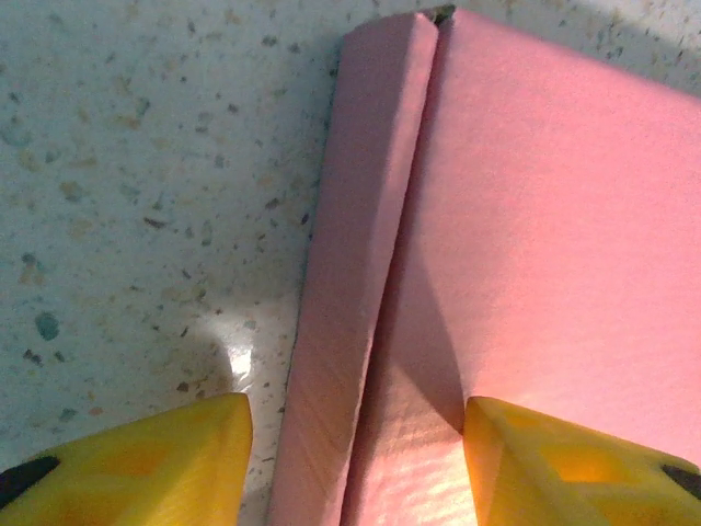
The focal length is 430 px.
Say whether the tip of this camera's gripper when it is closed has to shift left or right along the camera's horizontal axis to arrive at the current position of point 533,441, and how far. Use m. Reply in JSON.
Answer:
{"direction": "right", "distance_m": 0.029}

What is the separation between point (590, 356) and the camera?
109 millimetres

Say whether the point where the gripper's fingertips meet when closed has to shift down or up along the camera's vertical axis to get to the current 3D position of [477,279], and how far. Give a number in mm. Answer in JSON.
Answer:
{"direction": "up", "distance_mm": 31}

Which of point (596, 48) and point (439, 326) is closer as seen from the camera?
point (439, 326)

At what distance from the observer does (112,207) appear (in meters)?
0.076

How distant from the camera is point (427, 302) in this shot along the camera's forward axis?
8.1cm

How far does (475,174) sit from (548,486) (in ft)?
0.168

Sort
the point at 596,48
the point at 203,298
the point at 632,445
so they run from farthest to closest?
1. the point at 596,48
2. the point at 203,298
3. the point at 632,445

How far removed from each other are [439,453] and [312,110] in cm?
7.8

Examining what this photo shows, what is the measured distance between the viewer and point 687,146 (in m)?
0.103

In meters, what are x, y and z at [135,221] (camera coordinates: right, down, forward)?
(-0.040, -0.007, 0.078)

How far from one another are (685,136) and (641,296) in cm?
4.1

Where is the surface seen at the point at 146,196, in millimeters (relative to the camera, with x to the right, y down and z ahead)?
(-38, -12, 78)

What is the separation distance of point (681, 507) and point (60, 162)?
0.103m

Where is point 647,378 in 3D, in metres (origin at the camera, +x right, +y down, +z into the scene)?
(0.087, 0.034, 0.123)

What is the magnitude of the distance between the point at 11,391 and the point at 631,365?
14.7 centimetres

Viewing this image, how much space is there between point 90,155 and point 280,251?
0.130 ft

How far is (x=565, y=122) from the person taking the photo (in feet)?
0.278

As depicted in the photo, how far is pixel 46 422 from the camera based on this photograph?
83 mm

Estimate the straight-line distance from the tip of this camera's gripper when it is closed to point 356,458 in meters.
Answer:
0.009

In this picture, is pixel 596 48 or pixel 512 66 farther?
pixel 596 48

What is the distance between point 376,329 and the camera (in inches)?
3.14

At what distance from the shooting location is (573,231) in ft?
0.307

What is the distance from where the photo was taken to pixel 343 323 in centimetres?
8.4

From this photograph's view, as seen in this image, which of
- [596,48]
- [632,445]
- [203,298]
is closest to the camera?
[632,445]

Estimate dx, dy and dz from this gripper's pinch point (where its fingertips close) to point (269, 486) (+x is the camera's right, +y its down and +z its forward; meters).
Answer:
(-0.023, 0.026, 0.022)

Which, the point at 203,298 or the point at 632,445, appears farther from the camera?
the point at 203,298
